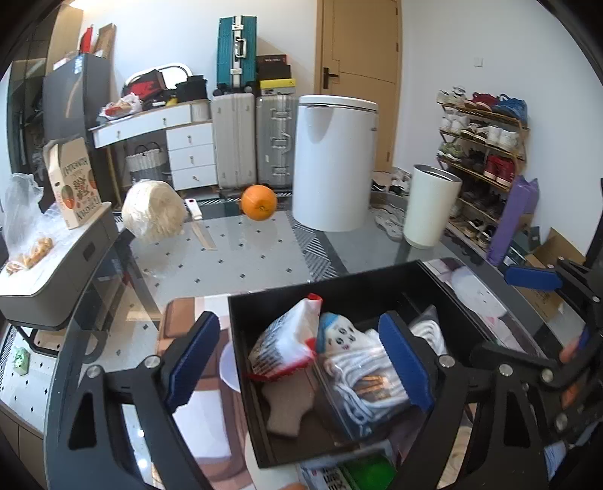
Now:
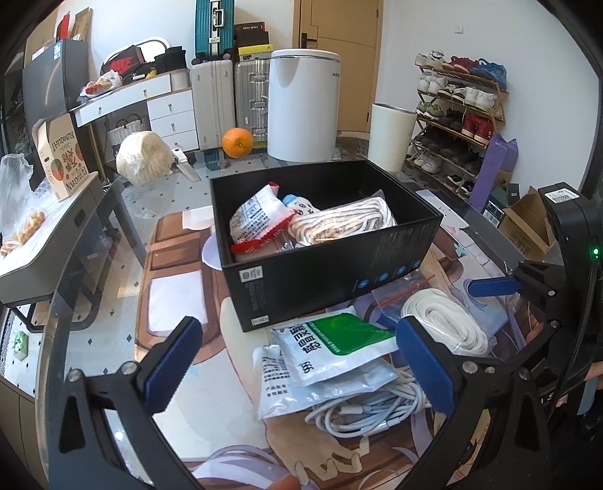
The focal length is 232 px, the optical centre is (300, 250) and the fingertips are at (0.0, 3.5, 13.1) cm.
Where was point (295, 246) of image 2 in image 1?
[333, 388]
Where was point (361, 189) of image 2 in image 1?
[405, 290]
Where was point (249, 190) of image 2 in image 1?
[276, 308]
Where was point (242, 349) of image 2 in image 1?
[269, 485]
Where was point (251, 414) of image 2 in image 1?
out of view
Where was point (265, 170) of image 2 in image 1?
[296, 286]
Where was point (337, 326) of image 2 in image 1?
[373, 480]
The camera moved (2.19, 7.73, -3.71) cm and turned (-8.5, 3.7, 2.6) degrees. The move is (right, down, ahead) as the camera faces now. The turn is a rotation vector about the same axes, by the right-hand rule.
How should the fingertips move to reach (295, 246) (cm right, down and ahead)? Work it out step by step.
In image 1: (333, 388)
Lens distortion: too large to triangulate
Estimated depth ~ 19.3 cm
Right of the camera = (x - centre x) * depth / focal length = (295 - 300) * 19.3 / 232 = -0.4 cm
Down from the camera = (y - centre y) * depth / focal length = (246 - 250) * 19.3 / 232 = -0.3 cm
Offset = (right, down, depth) - fingertips = (-0.4, -0.3, 19.3) - (0.0, 3.5, 13.1) = (-0.4, -3.8, 6.2) cm
Between the fingers? no
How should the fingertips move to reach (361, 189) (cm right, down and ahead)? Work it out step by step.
In image 1: (405, 290)
Lens distortion: too large to triangulate
Estimated depth ~ 26.2 cm
Right of the camera ~ 7.3 cm
Down from the camera ~ -7.3 cm
Offset = (right, down, depth) - fingertips = (7.3, -7.3, 26.2) - (0.0, 3.5, 13.1) = (7.3, -10.8, 13.1) cm
Between the fingers? no
